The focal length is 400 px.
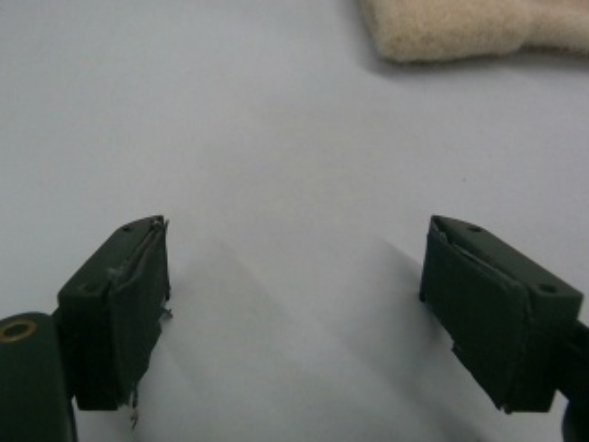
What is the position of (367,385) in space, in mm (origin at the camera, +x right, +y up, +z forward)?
(17, -39, 96)

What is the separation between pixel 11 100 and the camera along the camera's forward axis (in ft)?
0.442

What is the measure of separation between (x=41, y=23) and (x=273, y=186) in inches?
4.98

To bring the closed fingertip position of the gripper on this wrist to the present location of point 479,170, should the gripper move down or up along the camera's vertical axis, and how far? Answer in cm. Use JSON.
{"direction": "up", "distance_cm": 2.2}

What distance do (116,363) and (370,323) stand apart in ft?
0.211

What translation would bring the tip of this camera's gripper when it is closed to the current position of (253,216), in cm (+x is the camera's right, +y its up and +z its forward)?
(-1.2, 0.8, 0.4)

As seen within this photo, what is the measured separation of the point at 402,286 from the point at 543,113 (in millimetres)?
87

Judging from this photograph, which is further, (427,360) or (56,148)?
(56,148)

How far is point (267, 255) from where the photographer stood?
11.1 cm

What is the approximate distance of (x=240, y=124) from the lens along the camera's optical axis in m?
0.135

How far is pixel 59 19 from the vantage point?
0.158 meters

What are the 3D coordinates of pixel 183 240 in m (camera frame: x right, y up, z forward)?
(-0.032, -0.005, 0.112)

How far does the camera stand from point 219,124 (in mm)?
134

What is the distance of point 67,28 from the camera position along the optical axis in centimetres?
15.6

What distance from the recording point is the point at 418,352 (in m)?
0.101

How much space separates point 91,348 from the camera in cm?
5.8

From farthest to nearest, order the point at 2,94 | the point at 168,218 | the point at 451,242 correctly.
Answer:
the point at 2,94 → the point at 168,218 → the point at 451,242

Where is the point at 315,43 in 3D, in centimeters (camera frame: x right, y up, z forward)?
(0.8, 7.0, 15.8)

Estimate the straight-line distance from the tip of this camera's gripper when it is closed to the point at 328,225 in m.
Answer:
0.012

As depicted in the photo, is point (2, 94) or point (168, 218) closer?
point (168, 218)

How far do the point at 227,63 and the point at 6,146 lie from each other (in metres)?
0.082

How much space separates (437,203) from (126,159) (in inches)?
3.84

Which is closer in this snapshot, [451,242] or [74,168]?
[451,242]

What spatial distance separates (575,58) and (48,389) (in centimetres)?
19.8

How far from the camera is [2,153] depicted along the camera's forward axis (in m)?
0.123

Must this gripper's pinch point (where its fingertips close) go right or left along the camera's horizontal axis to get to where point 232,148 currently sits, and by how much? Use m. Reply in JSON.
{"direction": "left", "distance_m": 0.020}

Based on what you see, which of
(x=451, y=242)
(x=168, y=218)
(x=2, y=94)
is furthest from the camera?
(x=2, y=94)
